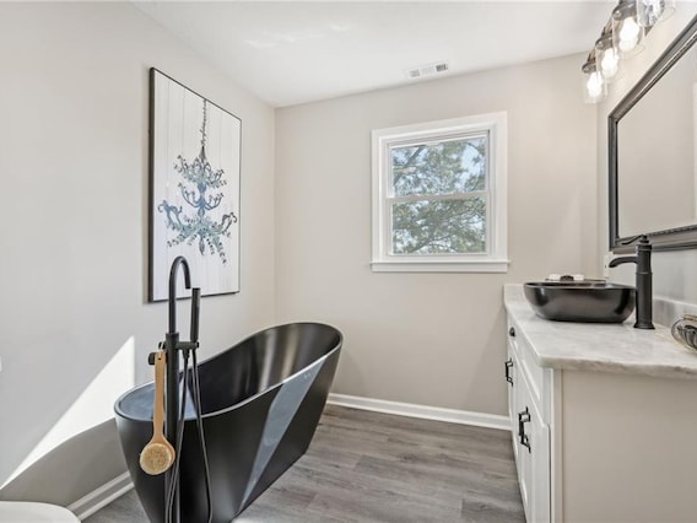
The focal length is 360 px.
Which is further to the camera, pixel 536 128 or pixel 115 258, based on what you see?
pixel 536 128

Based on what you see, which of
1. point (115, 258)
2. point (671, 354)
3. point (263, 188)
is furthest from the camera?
point (263, 188)

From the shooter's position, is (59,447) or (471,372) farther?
(471,372)

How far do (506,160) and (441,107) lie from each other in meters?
0.63

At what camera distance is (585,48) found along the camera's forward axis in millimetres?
2349

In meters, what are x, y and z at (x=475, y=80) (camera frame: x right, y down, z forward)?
(0.91, -1.30, 2.61)

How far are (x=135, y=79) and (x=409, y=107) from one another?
1845 mm

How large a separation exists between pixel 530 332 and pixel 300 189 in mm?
2264

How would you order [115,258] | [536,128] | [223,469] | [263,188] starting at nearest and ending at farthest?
[223,469] < [115,258] < [536,128] < [263,188]

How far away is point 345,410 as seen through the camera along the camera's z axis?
112 inches

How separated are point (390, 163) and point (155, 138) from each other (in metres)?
1.70

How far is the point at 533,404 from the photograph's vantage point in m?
1.27

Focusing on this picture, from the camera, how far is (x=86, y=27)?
1.66m

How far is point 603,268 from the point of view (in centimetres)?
230

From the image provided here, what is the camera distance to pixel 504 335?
2.53m

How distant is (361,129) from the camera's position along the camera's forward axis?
2910mm

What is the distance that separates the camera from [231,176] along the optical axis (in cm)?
259

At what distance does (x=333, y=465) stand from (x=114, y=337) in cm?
137

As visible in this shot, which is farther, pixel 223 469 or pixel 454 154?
pixel 454 154

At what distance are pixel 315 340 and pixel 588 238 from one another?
6.41 ft

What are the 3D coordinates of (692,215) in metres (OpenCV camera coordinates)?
(1.28, -0.17, 1.37)

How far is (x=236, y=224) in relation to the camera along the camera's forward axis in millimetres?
2662

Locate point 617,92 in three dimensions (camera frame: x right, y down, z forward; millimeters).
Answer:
(1519, -954, 2076)
